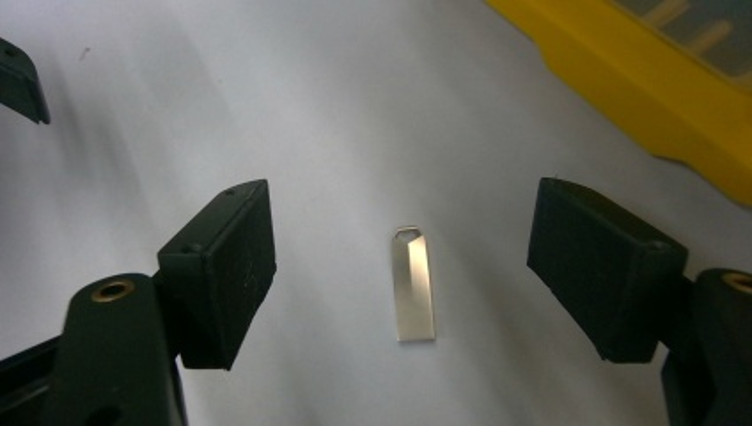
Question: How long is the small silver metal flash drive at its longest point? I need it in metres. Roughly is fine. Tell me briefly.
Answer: Probably 0.04 meters.

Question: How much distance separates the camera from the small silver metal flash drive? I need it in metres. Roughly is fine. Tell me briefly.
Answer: Looks like 0.13 meters.

